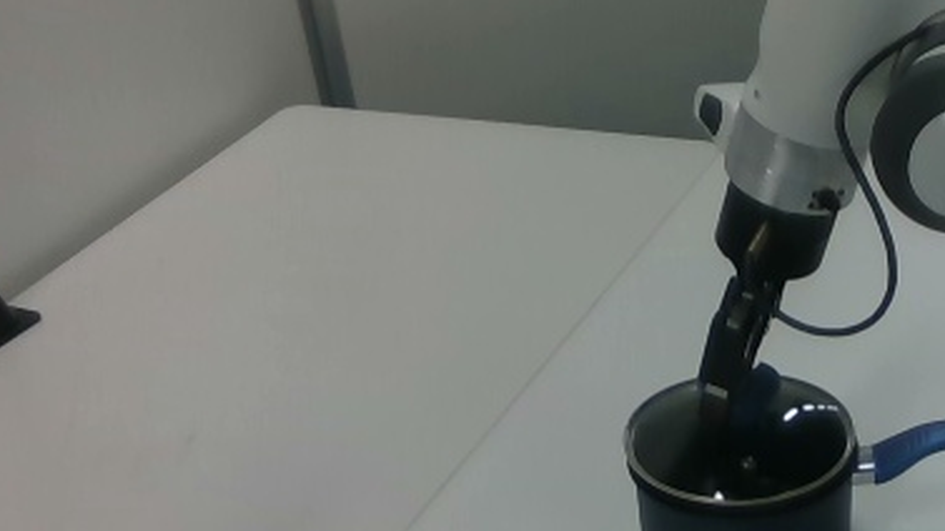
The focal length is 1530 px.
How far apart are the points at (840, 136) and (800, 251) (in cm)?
8.7
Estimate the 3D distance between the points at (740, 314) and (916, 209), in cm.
17.2
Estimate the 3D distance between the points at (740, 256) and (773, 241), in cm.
2.5
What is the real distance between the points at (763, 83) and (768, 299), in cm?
15.3
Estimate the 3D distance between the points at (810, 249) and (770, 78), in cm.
11.8
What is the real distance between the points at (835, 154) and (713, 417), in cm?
21.5
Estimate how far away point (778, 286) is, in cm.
103.7
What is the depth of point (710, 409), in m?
1.06
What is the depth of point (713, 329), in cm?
98.2
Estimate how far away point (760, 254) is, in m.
0.97
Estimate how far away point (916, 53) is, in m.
0.86
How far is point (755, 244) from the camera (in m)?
0.97
